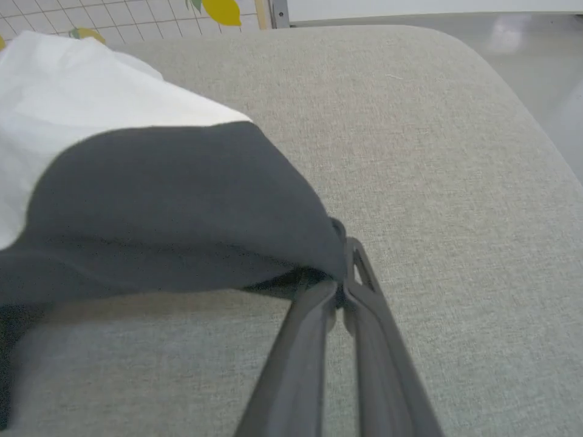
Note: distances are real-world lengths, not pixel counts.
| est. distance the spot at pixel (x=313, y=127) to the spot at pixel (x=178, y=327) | 16.3 cm |
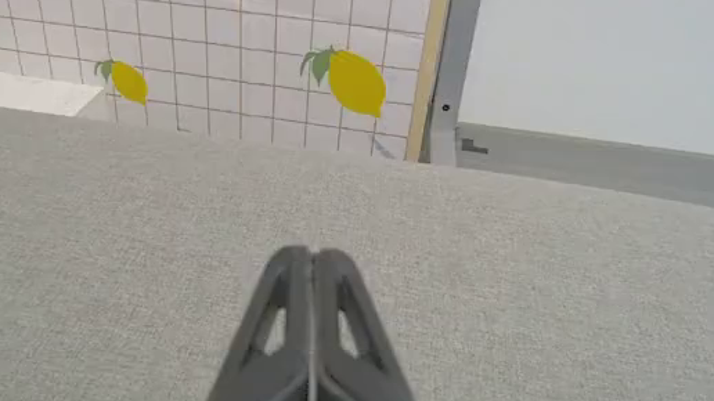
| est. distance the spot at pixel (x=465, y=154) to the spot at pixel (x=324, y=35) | 36.4 cm |
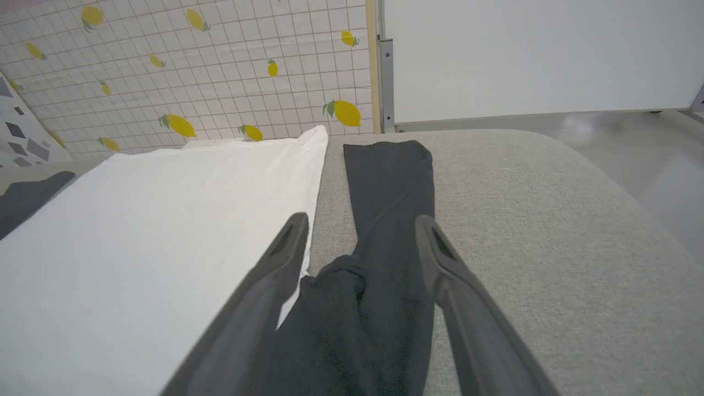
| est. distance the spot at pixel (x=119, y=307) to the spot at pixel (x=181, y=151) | 27.4 cm |
